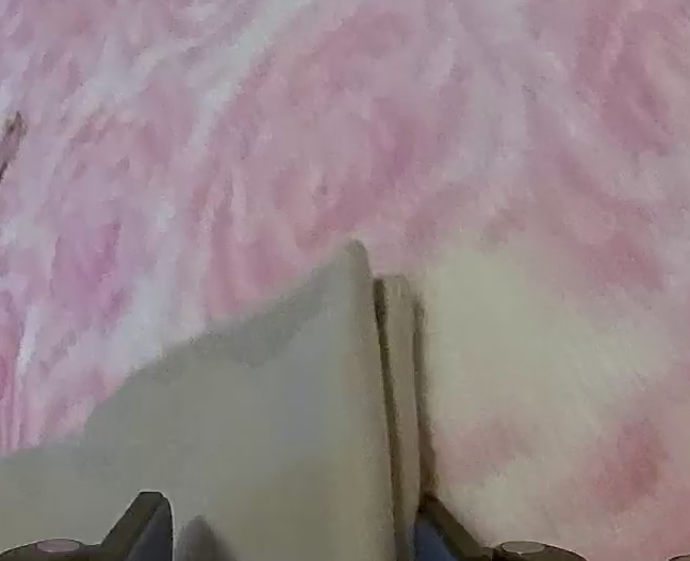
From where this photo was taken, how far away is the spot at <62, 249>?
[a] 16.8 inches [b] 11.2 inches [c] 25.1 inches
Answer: b
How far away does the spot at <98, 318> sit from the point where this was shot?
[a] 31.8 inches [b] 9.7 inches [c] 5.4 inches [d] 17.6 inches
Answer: b
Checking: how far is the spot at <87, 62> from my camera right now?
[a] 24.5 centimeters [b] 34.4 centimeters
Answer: b
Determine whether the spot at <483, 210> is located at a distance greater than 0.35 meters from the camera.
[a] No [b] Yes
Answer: a
